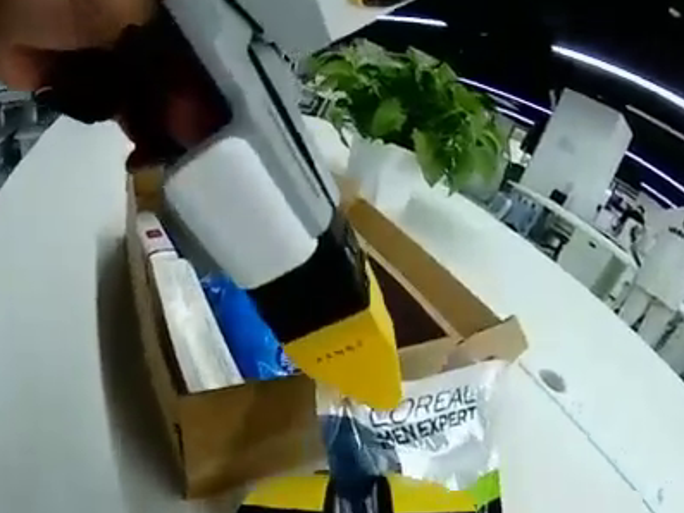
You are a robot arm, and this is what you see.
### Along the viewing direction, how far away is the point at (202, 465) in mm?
131

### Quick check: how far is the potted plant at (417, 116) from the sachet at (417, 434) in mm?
545

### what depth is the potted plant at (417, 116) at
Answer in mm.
569

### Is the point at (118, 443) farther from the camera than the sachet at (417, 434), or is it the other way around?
point at (118, 443)

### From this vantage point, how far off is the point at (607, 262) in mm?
2335

